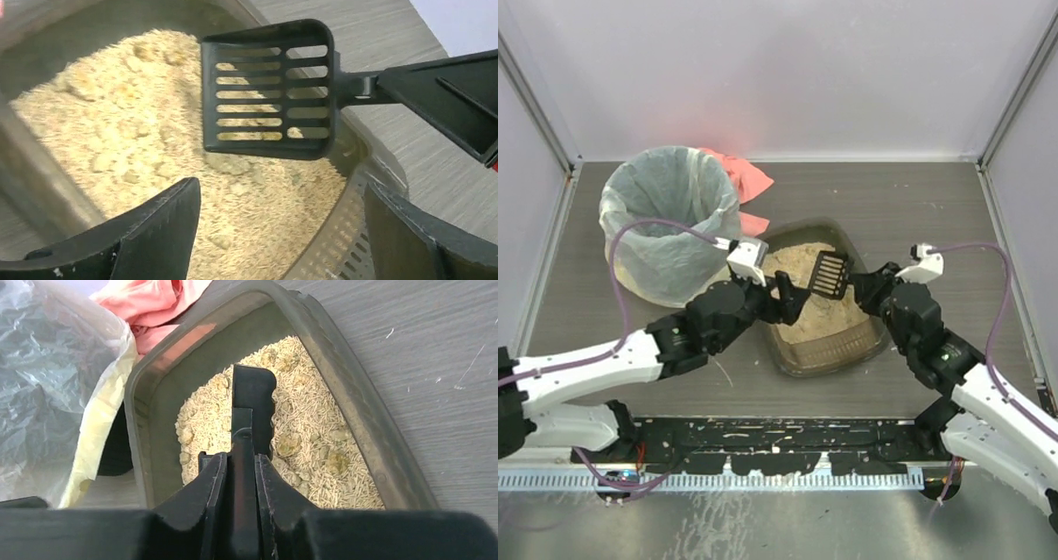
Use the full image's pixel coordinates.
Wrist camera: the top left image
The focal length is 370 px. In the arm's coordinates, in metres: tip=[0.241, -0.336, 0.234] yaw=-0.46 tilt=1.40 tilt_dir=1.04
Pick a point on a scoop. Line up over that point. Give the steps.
Scoop: at (268, 90)
Spot straight below the gripper: (193, 270)
Offset right in the image ≈ 0.023 m
Offset up in the image ≈ 0.116 m
Image right, in the arm's axes = (cos(yaw), sin(yaw)) = (cos(-0.46), sin(-0.46)) = (0.896, -0.444)
Image up, in the arm's axes = (-sin(yaw), cos(yaw)) = (0.444, 0.896)
Move = offset right × image right + offset up × image up = 0.023 × (0.896, -0.444) + 0.116 × (0.444, 0.896) = (0.072, 0.094) m
Target = tip + move = (0.241, -0.336) + (0.072, 0.094) = (0.313, -0.242) m
Distance to move = √(0.072² + 0.094²) = 0.118 m
Lined up before the move (within 0.02 m)? 0.118 ≥ 0.02, so no
